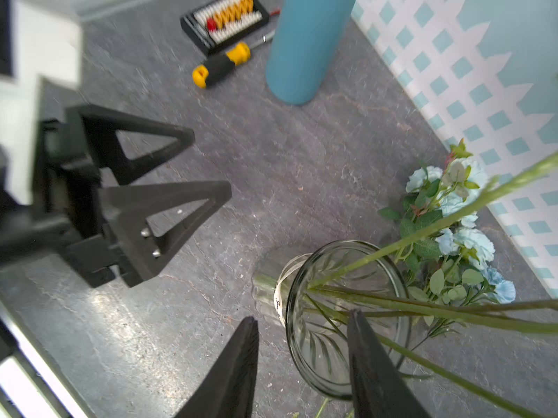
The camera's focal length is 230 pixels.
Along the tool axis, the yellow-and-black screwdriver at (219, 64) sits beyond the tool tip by 14.2 inches.
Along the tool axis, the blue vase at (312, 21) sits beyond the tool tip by 11.3 inches.
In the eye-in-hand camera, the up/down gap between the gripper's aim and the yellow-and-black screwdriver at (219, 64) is 4.1 inches up.
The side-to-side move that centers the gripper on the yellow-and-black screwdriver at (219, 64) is 5.1 inches to the left.
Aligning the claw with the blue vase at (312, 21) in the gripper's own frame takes 0.5 inches to the right and 5.7 inches up.
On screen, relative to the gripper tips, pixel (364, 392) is lower.
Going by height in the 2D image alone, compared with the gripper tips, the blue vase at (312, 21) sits higher.
